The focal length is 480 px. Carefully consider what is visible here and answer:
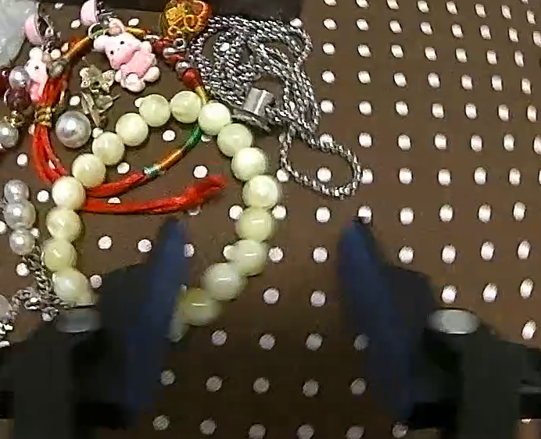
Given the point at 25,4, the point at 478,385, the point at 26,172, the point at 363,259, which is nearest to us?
the point at 478,385

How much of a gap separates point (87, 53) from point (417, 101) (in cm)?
10.9

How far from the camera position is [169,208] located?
127 millimetres

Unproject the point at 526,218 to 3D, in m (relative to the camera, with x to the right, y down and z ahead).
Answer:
(0.073, 0.003, 0.125)

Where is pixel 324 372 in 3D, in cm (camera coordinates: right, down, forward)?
(1.3, 3.7, 11.2)

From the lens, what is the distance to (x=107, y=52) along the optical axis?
5.60 inches

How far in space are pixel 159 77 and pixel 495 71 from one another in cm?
11.1

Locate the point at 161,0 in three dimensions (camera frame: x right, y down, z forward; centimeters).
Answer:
(-3.9, -7.6, 15.4)

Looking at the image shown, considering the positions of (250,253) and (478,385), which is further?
(250,253)

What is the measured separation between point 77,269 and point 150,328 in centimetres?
4.6

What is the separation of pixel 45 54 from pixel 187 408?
11.9cm

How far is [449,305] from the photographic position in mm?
117

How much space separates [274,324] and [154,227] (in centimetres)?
4.0

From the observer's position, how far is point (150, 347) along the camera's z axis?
3.36 inches

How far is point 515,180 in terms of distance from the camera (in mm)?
132

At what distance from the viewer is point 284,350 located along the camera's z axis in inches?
4.50

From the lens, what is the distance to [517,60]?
0.149 metres

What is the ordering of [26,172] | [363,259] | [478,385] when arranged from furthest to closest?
[26,172], [363,259], [478,385]

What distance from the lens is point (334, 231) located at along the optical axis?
12.5cm

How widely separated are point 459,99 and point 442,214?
3.9 cm

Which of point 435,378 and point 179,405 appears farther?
point 179,405

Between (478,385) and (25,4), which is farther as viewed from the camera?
(25,4)

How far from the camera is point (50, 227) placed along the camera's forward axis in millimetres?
122
